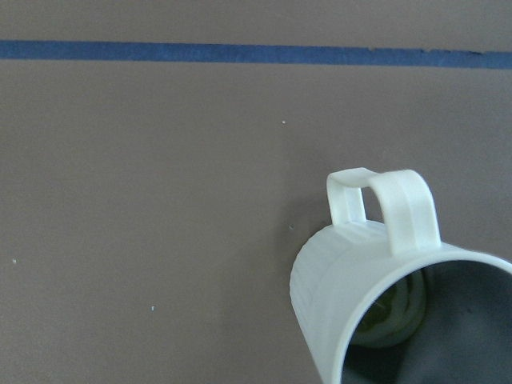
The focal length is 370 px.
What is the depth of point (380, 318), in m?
0.196
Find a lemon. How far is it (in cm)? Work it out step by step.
Position in the image: (394, 314)
Opposite edges: (365, 346), (425, 286)
Span in pixels = √((425 − 365)² + (346 − 286)²) = 85 px
True span ≈ 4.5 cm
Depth = focal length × true span ÷ span in pixels = 370 × 4.5 ÷ 85 = 19.6 cm
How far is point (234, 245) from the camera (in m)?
0.211
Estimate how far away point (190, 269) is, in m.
0.210
